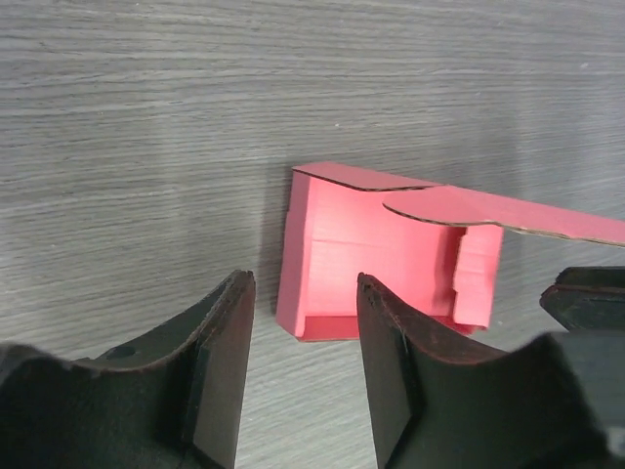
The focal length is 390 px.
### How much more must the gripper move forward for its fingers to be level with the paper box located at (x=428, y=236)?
0.068 m

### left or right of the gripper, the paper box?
right

